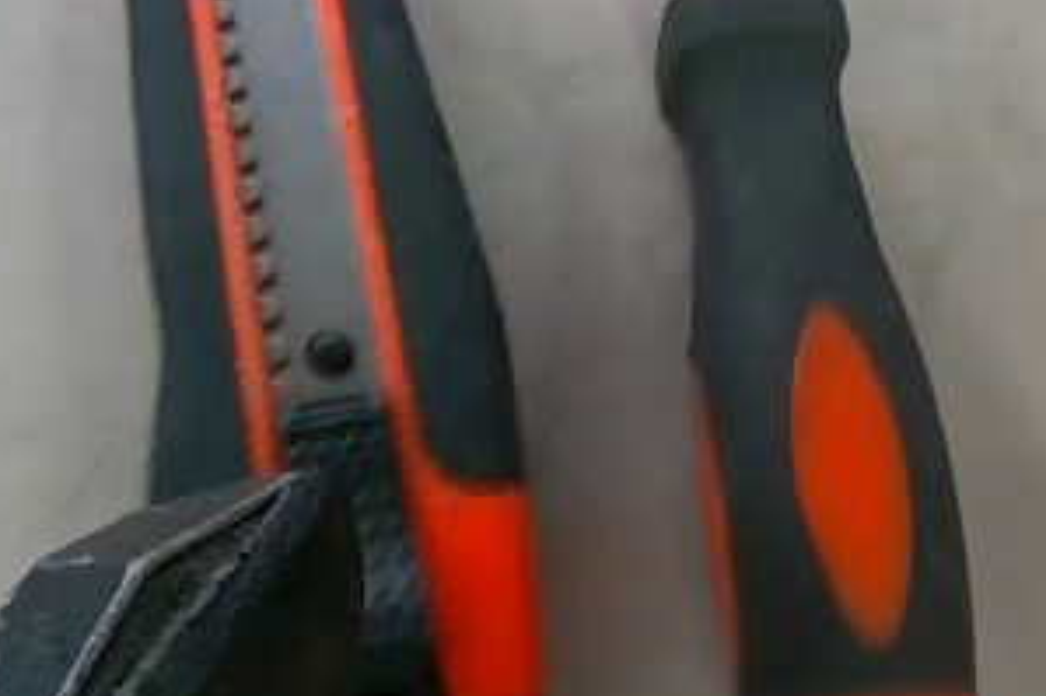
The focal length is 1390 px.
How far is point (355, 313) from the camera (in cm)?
13.8
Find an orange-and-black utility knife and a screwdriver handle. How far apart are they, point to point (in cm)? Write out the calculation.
Orange-and-black utility knife: pixel (337, 344), depth ≈ 13.6 cm
Screwdriver handle: pixel (834, 519), depth ≈ 13.2 cm
Offset across the image ≈ 5.1 cm
Depth offset = 13.6 - 13.2 = 0.4 cm
Distance = sqrt(offset across the image^2 + depth offset^2) = sqrt(5.1^2 + 0.4^2) = 5.1 cm
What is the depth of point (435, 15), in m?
0.159
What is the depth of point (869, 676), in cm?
13.0
